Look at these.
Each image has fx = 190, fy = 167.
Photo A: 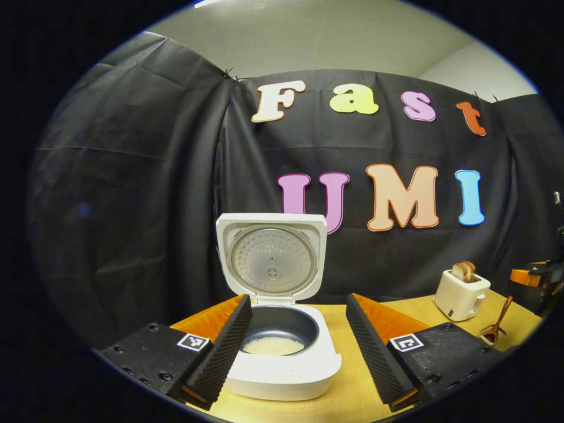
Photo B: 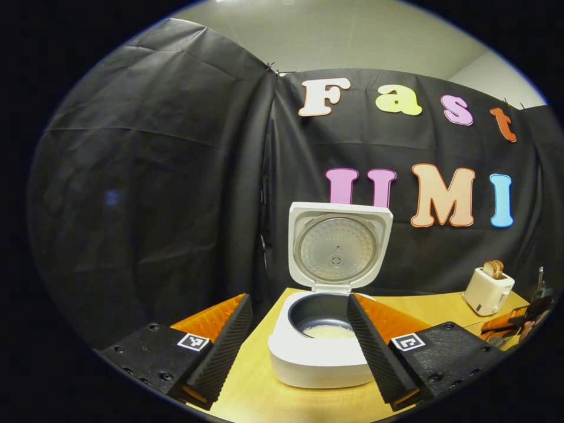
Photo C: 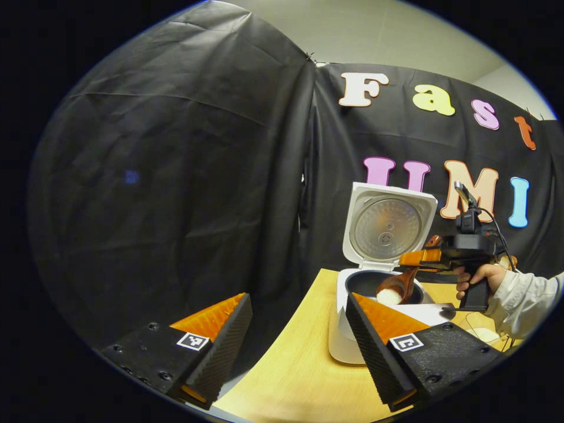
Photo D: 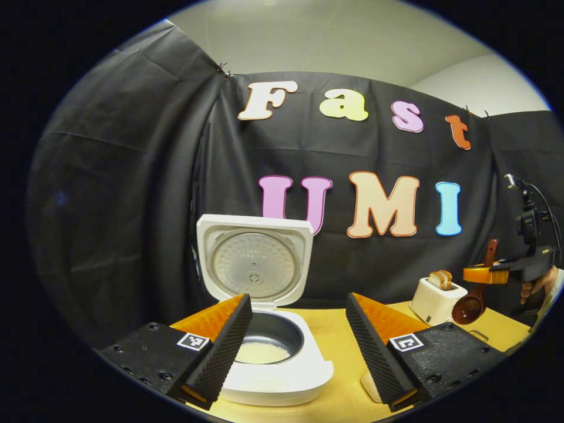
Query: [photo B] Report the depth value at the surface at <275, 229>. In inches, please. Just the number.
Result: 34.1
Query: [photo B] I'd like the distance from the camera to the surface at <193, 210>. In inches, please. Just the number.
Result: 21.9
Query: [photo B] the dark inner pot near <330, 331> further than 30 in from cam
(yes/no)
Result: no
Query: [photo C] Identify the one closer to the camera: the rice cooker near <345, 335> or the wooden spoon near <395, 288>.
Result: rice cooker
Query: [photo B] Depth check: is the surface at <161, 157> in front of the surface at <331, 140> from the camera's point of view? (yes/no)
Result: yes
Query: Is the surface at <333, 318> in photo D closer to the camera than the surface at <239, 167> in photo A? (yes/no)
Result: yes
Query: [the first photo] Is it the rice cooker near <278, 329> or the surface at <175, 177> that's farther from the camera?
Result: surface at <175, 177>
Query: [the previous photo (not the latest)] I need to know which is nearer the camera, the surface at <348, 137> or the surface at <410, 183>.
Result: surface at <410, 183>
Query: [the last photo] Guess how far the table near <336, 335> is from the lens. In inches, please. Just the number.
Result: 18.9
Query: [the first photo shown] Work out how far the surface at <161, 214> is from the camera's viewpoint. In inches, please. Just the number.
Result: 22.6
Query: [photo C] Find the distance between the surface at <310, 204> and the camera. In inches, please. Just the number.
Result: 34.9
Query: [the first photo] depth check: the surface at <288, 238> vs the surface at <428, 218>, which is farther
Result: surface at <428, 218>
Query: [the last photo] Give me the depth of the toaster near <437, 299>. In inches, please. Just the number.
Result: 15.9
